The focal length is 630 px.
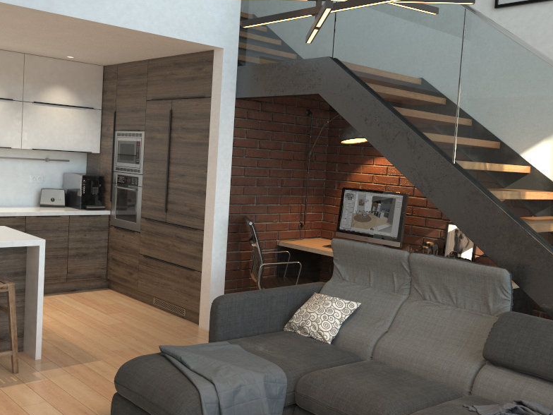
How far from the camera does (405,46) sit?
13.6ft

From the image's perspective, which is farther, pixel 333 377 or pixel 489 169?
pixel 489 169

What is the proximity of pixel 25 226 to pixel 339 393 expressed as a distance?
161 inches

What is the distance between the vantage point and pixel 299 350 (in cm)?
364

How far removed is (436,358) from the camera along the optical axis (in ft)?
11.4

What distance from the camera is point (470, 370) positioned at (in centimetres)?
332

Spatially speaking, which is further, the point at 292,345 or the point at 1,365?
the point at 1,365

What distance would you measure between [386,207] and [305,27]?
5.60 feet

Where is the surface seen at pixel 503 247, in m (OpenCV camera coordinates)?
(1.29, 0.23, 3.61)

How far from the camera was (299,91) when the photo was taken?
478cm

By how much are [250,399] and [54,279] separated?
3.89 meters

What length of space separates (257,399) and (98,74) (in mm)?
4694

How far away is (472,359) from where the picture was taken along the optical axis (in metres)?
3.38

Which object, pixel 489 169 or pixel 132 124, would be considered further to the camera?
pixel 132 124

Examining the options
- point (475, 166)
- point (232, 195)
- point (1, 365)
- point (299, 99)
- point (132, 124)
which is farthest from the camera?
point (132, 124)

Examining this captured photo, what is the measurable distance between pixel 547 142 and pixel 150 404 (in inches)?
98.4

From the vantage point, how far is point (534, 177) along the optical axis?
11.6 feet

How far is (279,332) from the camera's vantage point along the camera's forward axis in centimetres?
400

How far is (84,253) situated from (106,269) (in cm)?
33

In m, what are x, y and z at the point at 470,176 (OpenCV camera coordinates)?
(1.17, -0.18, 3.80)

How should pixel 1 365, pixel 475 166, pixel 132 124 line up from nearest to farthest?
pixel 475 166, pixel 1 365, pixel 132 124

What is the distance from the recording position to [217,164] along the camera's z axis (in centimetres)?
528

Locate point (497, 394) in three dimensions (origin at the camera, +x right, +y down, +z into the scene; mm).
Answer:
(1102, 931, 3169)
